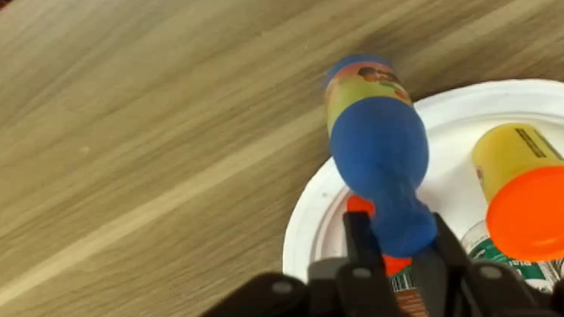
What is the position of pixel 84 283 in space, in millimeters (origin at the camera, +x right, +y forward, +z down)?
(-122, 347, 78)

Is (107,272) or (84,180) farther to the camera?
(107,272)

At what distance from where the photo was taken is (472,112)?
10.17 inches

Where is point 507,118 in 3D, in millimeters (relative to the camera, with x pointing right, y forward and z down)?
(110, 270, -20)

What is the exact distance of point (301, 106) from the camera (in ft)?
0.925

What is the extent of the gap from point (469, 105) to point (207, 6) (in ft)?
0.421

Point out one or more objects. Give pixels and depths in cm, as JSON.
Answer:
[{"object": "slim blue bottle", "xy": [379, 143], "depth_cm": 17.6}]

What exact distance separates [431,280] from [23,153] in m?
0.238

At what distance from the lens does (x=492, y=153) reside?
0.270m

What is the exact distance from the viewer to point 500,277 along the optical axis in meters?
0.124

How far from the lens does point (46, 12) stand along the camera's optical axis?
0.261 m

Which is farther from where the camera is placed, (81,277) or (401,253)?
(81,277)

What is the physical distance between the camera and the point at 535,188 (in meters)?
0.241

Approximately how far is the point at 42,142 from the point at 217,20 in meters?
0.116

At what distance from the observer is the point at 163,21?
10.31 inches

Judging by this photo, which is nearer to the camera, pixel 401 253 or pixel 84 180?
pixel 401 253

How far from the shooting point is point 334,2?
0.255 metres

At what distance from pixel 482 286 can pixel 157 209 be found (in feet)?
0.747
